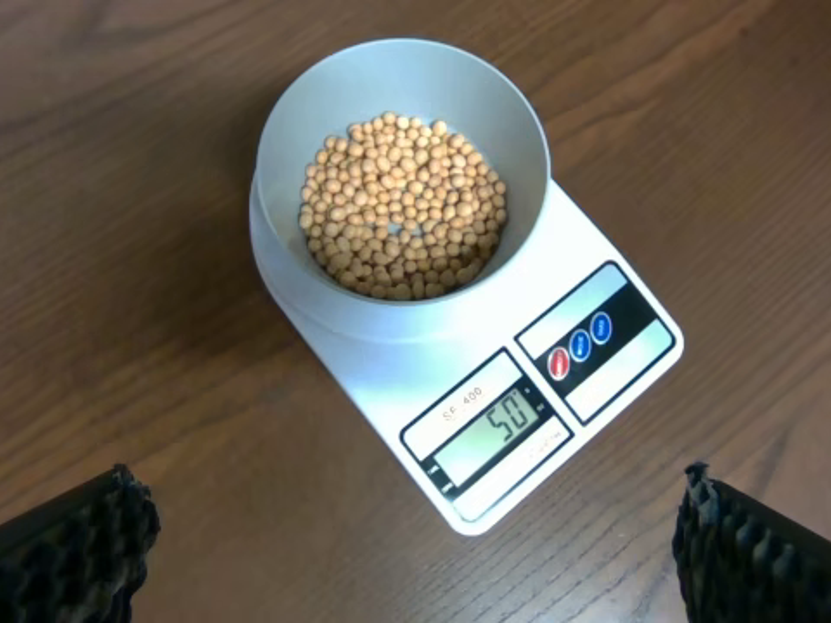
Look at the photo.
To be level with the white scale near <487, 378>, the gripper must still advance sixteen centimetres.
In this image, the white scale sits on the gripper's right.
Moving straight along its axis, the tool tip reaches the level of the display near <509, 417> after fifteen centimetres.
